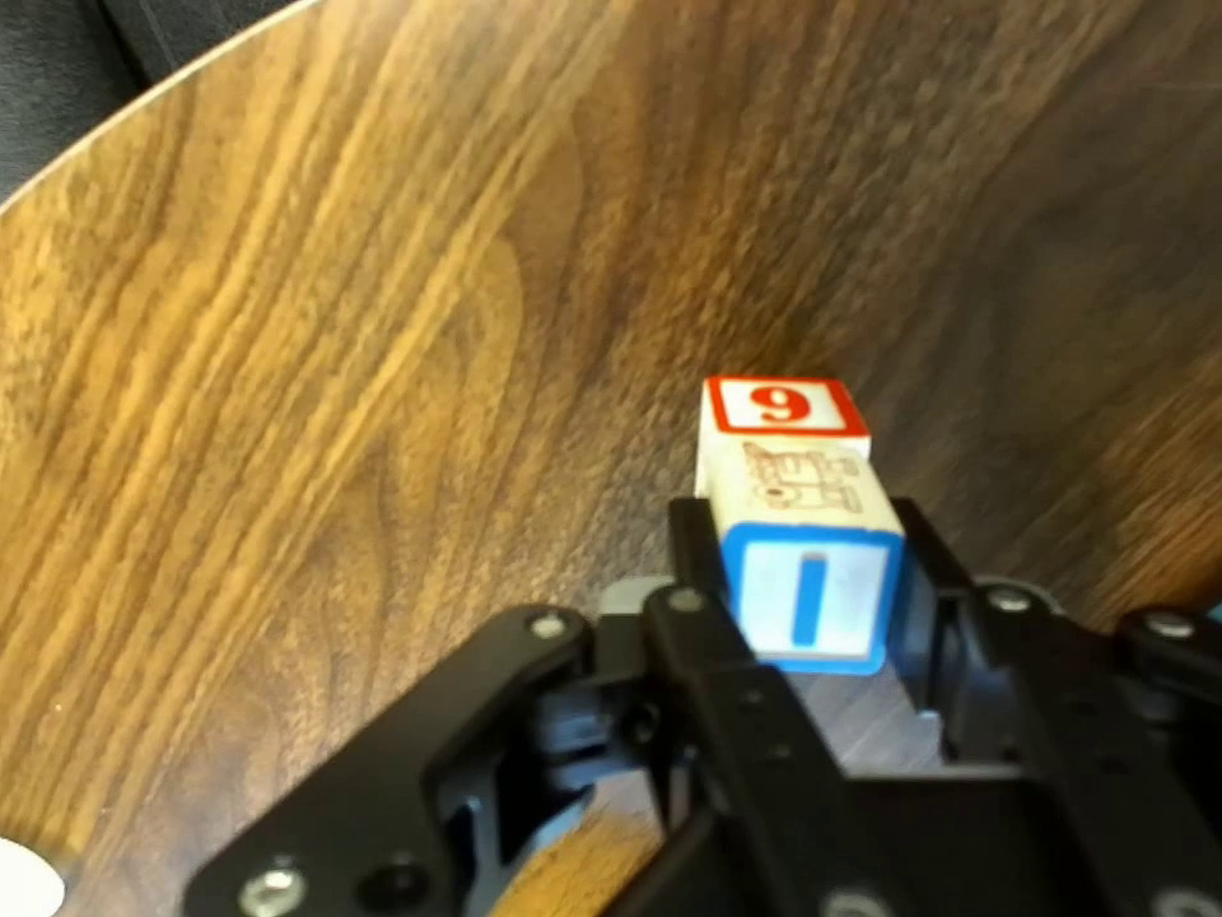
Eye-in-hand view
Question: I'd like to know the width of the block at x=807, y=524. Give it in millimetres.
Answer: I'd put it at 29 millimetres.

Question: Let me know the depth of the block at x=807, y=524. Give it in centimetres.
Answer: Approximately 14.6 centimetres.

